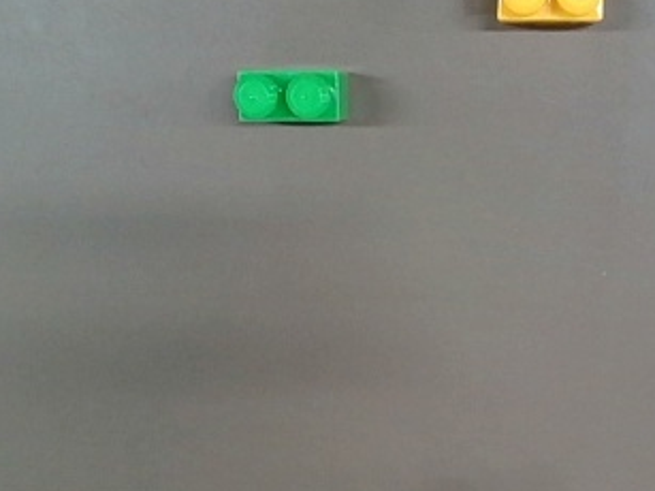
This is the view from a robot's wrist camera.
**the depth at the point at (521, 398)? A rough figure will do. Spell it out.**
twenty-two inches

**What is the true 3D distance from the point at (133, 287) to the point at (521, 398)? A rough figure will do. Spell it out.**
eleven inches

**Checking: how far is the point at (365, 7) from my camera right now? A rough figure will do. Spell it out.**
twenty-one inches

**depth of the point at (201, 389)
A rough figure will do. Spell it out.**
twenty-four inches

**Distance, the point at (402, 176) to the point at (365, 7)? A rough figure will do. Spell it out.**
four inches

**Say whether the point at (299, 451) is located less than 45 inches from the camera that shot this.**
yes

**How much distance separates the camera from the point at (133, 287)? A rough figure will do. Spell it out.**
twenty-three inches

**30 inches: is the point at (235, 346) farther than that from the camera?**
no

